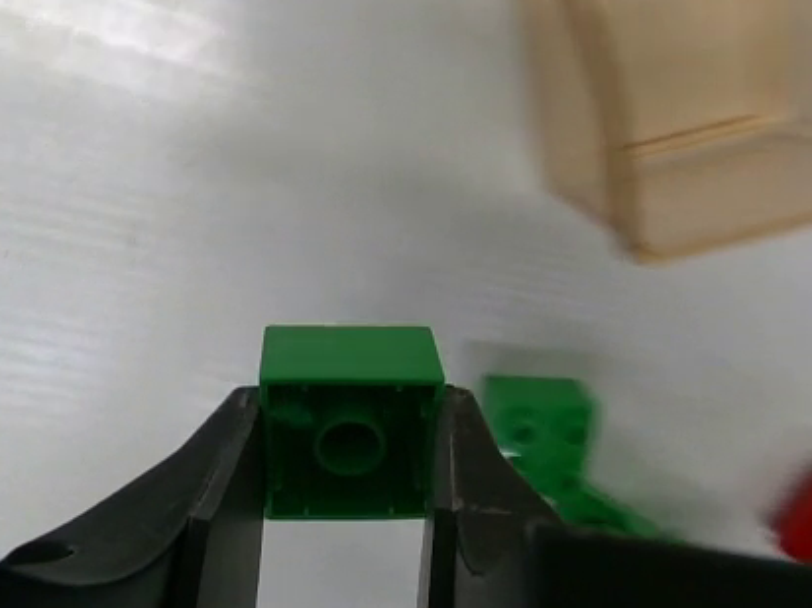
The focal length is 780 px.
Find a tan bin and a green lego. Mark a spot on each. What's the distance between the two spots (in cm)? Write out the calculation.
Tan bin: at (755, 38), depth ~ 20.3 cm
Green lego: at (348, 392), depth ~ 13.8 cm
Gap across the image ~ 13.9 cm
Depth gap = 20.3 - 13.8 = 6.5 cm
Total distance = sqrt(gap across the image**2 + depth gap**2) = sqrt(13.9**2 + 6.5**2) = 15.3 cm
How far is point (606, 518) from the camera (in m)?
0.24
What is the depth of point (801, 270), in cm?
22.7
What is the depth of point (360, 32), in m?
0.20
